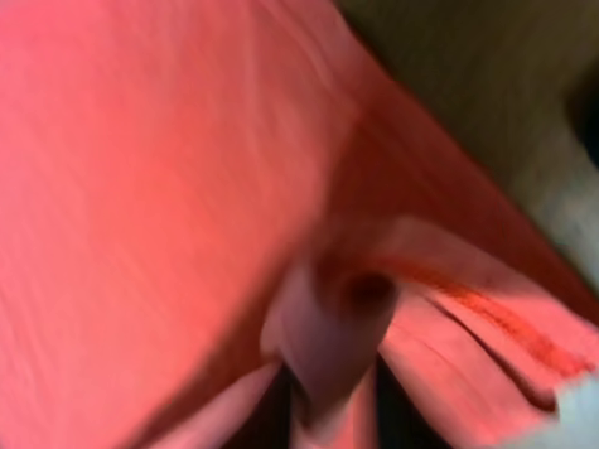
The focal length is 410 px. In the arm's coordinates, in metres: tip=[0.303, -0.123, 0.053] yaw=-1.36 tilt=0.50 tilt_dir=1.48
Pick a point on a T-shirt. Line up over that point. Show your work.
T-shirt: pixel (119, 188)
Where the gripper would land: (413, 276)
Gap right in the picture ≈ -0.163 m
Gap up in the picture ≈ 0.017 m
Picture right, in the arm's axes = (cos(yaw), sin(yaw)) = (cos(-1.36), sin(-1.36)) = (0.209, -0.978)
Picture up, in the arm's axes = (-sin(yaw), cos(yaw)) = (0.978, 0.209)
Move = gap right * picture right + gap up * picture up = -0.163 * (0.209, -0.978) + 0.017 * (0.978, 0.209) = (-0.017, 0.163) m
New position = tip + move = (0.303, -0.123) + (-0.017, 0.163) = (0.286, 0.040) m
Length of the move = sqrt((-0.017)^2 + 0.163^2) = 0.164 m
Lined up to begin with (within 0.02 m)? 0.164 >= 0.02, so no
